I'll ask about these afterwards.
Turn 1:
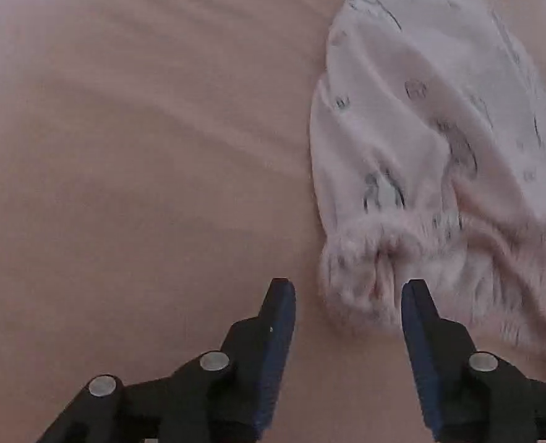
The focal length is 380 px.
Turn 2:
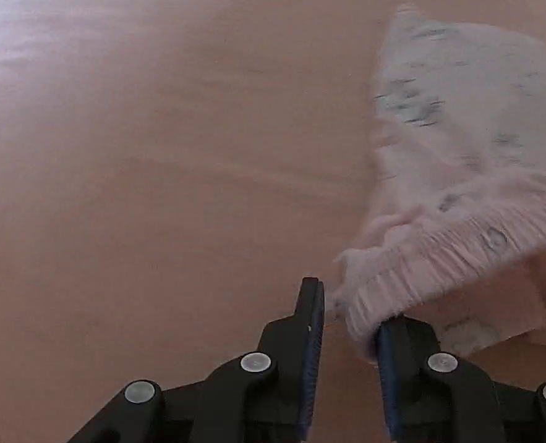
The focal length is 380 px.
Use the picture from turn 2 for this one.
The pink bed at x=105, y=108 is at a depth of 232 millimetres.
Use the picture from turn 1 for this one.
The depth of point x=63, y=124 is 137 millimetres.
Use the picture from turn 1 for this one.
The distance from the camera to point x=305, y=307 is 166 millimetres.
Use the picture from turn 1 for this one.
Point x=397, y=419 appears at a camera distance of 169 millimetres.
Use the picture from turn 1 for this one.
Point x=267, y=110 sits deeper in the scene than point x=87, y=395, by 104 millimetres.
